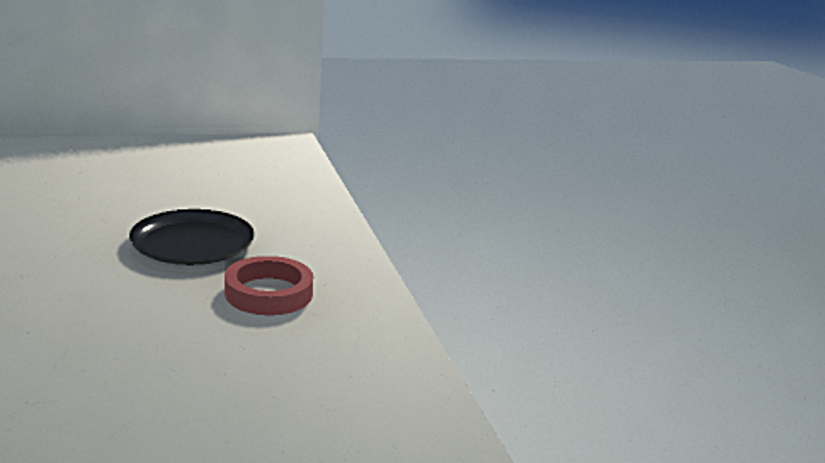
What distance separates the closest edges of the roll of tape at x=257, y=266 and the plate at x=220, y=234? ~31 millimeters
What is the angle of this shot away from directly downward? ~66 deg
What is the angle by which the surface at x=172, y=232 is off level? ~1 deg
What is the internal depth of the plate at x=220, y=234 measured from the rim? ~14 millimeters
